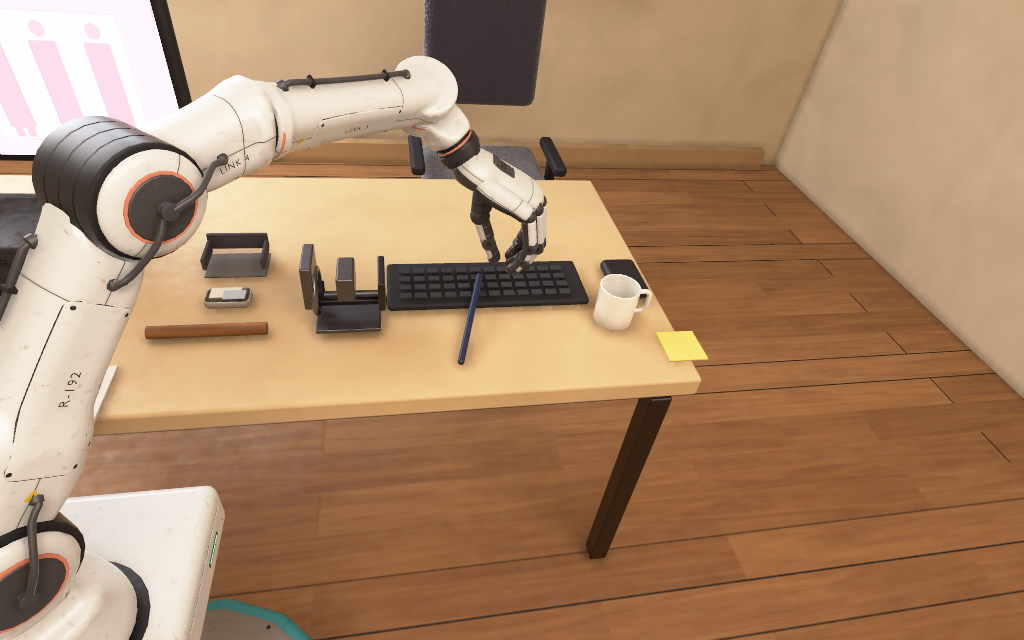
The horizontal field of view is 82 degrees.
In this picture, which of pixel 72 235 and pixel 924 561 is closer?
pixel 72 235

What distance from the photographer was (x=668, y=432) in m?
2.077

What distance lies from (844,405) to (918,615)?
798mm

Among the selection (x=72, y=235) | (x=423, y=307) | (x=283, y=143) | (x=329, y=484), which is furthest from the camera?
(x=329, y=484)

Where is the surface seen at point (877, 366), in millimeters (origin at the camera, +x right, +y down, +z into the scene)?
(1527, 194, 2464)

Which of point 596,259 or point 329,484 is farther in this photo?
point 329,484

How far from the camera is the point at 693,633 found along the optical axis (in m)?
1.564

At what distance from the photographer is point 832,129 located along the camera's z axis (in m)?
3.378

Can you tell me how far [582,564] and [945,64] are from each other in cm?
275.9

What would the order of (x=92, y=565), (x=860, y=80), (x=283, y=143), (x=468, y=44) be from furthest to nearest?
1. (x=860, y=80)
2. (x=468, y=44)
3. (x=92, y=565)
4. (x=283, y=143)

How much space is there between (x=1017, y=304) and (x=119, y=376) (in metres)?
3.098

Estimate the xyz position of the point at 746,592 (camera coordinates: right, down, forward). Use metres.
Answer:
(0.662, 0.769, 1.664)

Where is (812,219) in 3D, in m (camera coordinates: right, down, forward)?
(1.724, -0.576, 3.383)

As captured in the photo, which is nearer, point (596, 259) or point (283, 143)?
point (283, 143)

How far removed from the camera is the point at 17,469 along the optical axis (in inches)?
18.70

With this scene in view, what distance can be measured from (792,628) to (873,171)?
8.160 ft

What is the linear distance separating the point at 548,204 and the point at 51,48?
116.1 centimetres

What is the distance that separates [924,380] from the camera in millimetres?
2428

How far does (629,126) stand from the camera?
3.536 m

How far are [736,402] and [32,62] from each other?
222.5 cm

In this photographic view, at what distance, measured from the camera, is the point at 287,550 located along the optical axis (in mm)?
1619

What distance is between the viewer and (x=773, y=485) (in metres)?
1.952

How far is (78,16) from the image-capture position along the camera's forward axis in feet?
3.594
